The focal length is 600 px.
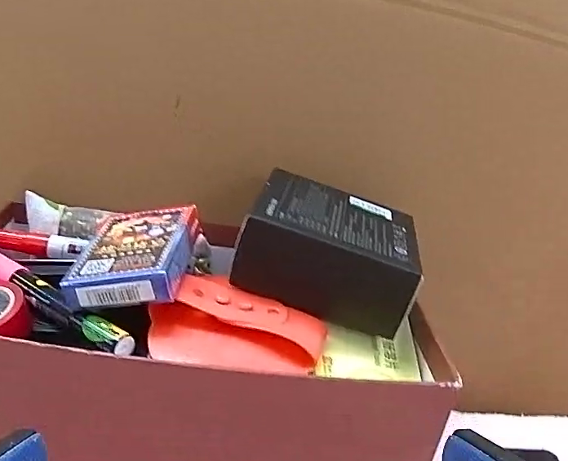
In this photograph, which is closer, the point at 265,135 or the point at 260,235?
the point at 260,235

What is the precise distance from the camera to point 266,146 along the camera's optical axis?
46.8 cm

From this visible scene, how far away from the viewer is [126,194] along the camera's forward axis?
46.8 centimetres

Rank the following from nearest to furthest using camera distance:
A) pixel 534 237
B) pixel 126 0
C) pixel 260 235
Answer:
pixel 260 235
pixel 126 0
pixel 534 237

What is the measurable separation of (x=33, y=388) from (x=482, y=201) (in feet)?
1.225

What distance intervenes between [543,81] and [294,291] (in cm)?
28.5

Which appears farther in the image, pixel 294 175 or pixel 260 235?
pixel 294 175

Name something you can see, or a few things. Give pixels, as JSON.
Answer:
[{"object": "red-brown cardboard box", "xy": [183, 436]}, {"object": "orange pouch", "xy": [240, 334]}]

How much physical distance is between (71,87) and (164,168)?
95 millimetres

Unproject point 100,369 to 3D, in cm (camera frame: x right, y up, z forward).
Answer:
(-9.0, -6.7, 28.9)

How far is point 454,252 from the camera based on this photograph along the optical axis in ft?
1.663

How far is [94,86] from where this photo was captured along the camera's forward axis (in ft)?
1.448

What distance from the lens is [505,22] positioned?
1.496 feet

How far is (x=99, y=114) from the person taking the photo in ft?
1.470

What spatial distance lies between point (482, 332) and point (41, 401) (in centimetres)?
38.7

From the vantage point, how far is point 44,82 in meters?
0.436

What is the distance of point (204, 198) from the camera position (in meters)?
0.475

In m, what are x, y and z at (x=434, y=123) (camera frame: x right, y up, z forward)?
(0.119, 0.085, 0.475)
